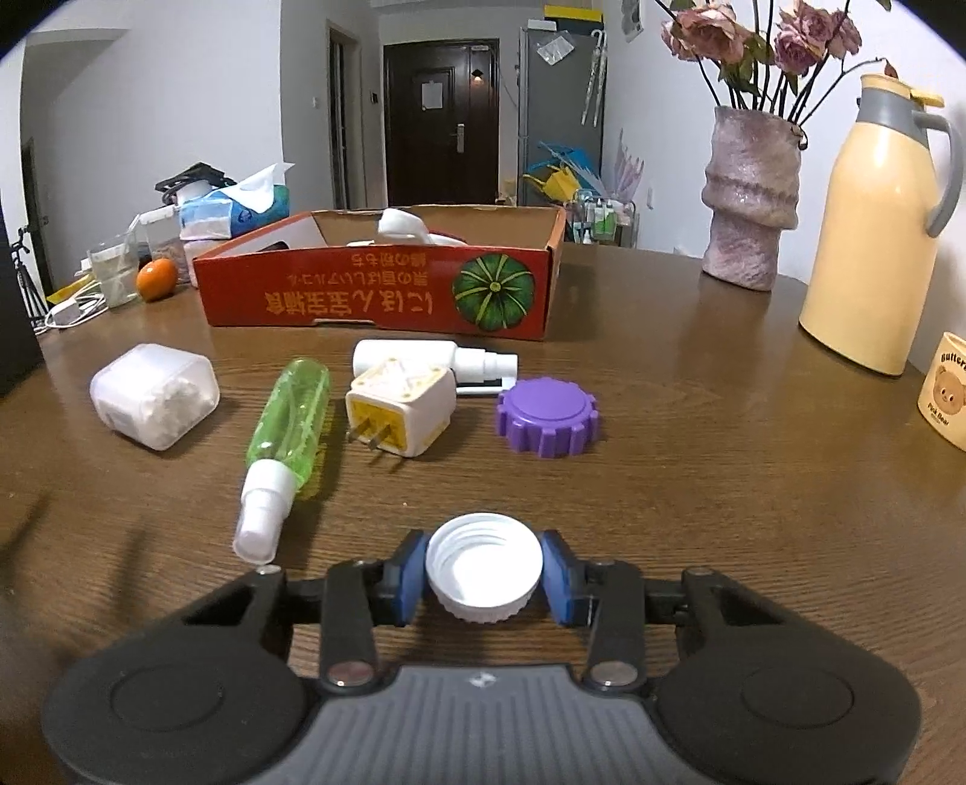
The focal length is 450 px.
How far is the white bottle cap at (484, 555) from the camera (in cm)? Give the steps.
True span ~ 3.6 cm
Opposite edges: (484, 512), (484, 623)
Span in pixels = 623 - 512 = 111 px
Distance from the camera = focal length * true span / span in pixels = 450 * 3.6 / 111 = 14.6 cm
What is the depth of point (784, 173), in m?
0.385
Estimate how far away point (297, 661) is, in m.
0.126
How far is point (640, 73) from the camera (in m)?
1.505
